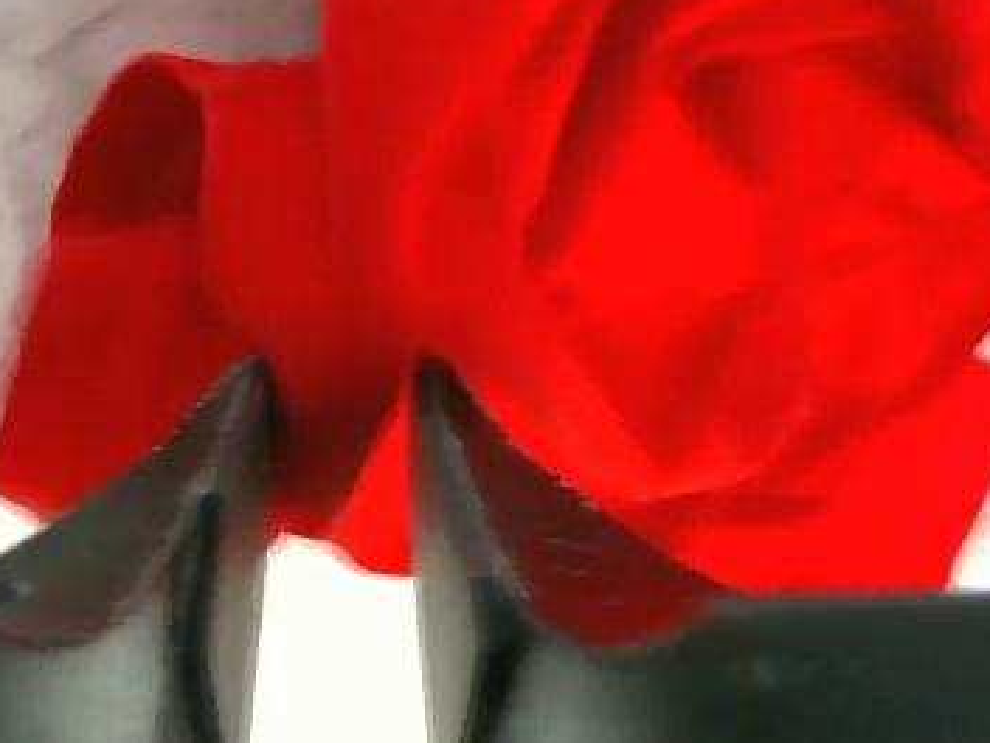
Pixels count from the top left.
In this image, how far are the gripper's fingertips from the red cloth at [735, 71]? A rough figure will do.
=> 17 cm.
